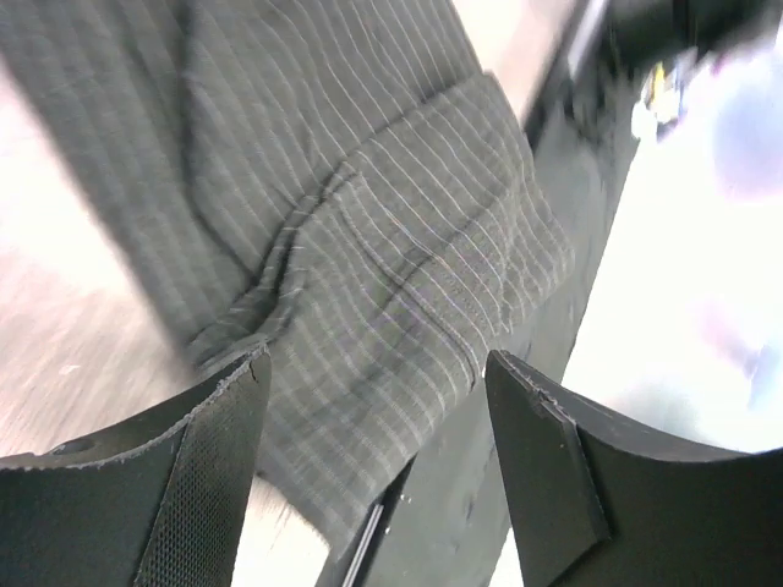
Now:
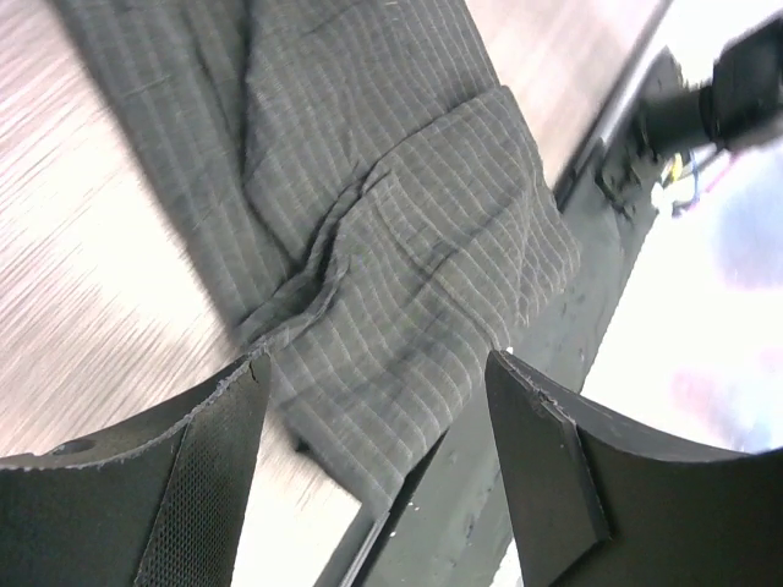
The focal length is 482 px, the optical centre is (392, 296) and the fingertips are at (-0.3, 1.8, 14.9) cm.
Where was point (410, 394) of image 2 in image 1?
[375, 417]
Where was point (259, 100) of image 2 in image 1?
[199, 97]
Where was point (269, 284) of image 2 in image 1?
[223, 298]
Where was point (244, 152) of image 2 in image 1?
[186, 155]
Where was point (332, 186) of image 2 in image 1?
[288, 190]
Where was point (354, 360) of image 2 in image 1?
[315, 380]
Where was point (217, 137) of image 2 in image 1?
[155, 139]
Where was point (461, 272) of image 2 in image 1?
[434, 282]
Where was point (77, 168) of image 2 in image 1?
out of view
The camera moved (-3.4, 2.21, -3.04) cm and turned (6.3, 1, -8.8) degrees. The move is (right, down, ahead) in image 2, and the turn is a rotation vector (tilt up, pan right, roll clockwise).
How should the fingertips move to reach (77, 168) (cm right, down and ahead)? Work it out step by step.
Same point in image 1: out of view, so can't triangulate
Depth by eye: about 23.5 cm
Right of the camera: about -15.6 cm
Down from the camera: about -6.3 cm
Offset = (right, down, depth) - fingertips = (-15.6, -6.3, 23.5) - (-0.3, 1.8, 14.9) = (-15.3, -8.1, 8.6) cm
Between the fingers? no
